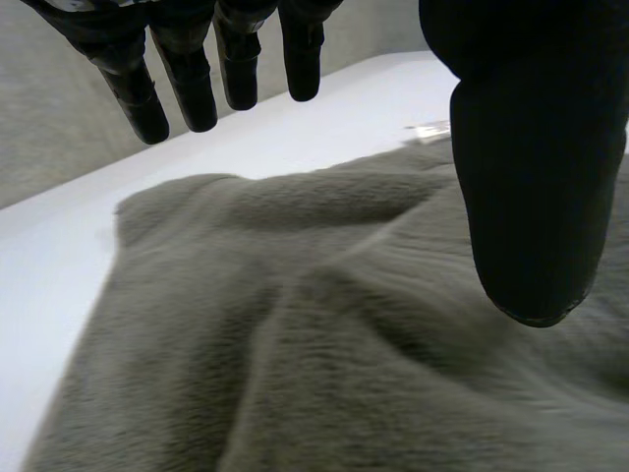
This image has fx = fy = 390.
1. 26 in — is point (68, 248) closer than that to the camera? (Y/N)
Y
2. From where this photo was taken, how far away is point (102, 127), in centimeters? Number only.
61.5
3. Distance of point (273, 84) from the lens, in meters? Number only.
0.797
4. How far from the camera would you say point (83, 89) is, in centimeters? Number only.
58.3
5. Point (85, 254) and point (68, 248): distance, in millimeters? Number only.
35
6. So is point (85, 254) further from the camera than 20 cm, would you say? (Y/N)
Y
